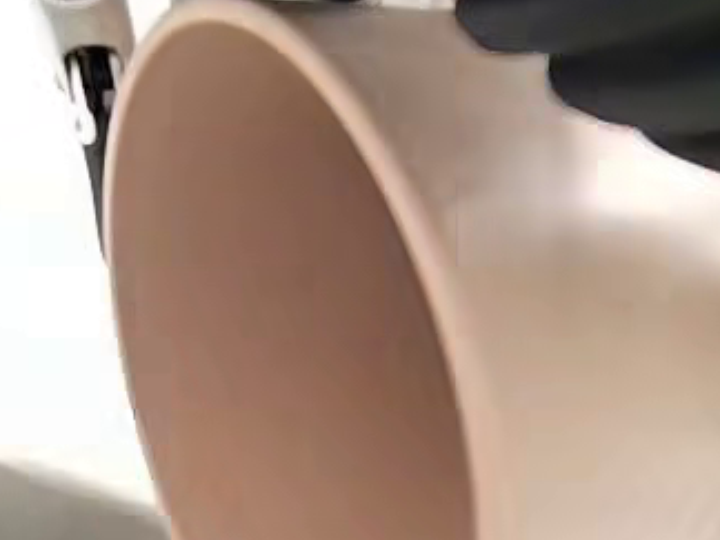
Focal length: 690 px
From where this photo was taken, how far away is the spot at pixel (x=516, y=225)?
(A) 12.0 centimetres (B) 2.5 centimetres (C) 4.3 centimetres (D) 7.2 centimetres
D
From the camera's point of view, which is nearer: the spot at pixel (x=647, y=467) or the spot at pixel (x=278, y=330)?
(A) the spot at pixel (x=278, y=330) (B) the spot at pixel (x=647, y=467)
B
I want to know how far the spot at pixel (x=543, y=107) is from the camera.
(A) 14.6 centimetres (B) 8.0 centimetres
B
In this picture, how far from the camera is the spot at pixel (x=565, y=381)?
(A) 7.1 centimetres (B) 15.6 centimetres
A
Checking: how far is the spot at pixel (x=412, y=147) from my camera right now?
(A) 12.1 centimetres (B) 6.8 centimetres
B
